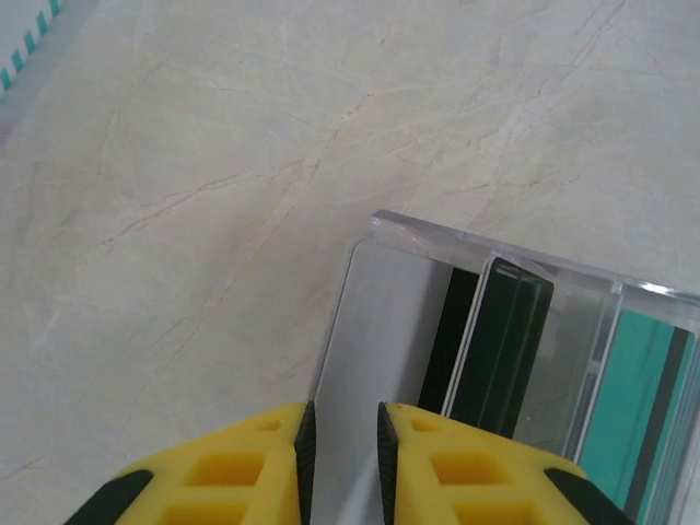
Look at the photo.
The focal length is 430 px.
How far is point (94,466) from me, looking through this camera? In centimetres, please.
20 cm.
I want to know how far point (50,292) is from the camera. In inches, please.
8 in.
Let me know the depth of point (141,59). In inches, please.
8 in.
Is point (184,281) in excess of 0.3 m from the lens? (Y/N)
N.
